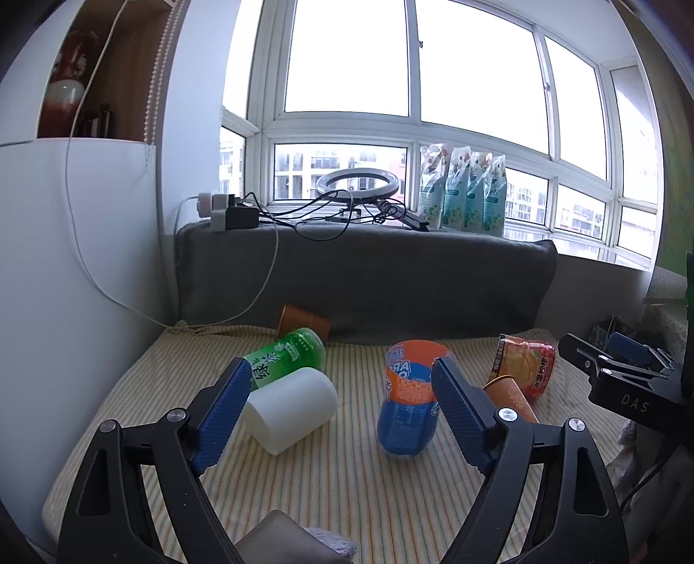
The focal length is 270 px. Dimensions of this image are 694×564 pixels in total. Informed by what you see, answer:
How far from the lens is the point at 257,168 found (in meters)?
1.08

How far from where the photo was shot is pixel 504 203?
59.0 centimetres

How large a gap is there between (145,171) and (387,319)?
57.4cm

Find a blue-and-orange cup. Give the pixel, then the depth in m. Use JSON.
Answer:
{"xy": [410, 401], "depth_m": 0.211}

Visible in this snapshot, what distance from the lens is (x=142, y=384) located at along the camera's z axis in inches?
12.03

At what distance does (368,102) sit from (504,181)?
80.1 cm

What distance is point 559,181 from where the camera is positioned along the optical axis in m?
1.06

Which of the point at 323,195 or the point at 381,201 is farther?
the point at 323,195

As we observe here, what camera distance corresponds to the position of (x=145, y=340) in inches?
16.62

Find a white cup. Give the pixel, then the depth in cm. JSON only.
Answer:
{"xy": [290, 410], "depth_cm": 24.3}

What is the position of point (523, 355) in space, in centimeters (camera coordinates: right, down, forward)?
(25.4, 9.3, 30.4)

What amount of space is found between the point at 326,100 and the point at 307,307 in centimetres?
105.3

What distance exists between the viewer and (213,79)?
20.41 inches

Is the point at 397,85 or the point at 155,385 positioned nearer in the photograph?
the point at 155,385

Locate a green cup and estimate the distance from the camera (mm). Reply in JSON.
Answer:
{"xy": [286, 355], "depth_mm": 340}

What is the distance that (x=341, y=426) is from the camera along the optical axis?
0.29 meters

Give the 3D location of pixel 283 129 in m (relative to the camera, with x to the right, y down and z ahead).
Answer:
(-0.269, -0.726, 1.040)

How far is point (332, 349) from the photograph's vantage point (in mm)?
450

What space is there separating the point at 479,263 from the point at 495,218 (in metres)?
0.24

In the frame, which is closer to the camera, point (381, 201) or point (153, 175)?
point (153, 175)
